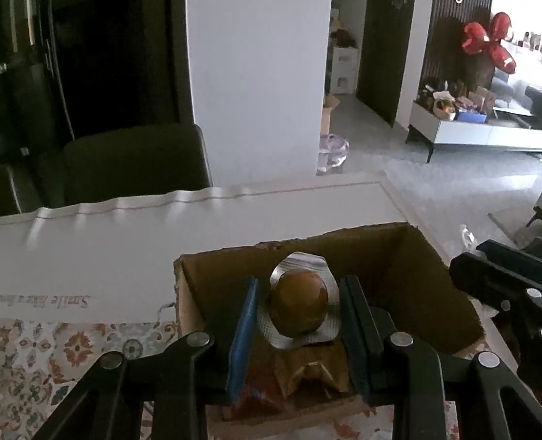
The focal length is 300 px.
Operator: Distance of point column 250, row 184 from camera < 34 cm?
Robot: no
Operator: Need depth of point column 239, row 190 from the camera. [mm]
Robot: ~584 mm
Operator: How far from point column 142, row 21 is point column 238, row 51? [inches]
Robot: ~19.9 in
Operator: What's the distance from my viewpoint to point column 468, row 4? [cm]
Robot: ~148.8 cm
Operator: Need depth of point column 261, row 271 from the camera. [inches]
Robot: ~10.7 in
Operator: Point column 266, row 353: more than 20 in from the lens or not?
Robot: no
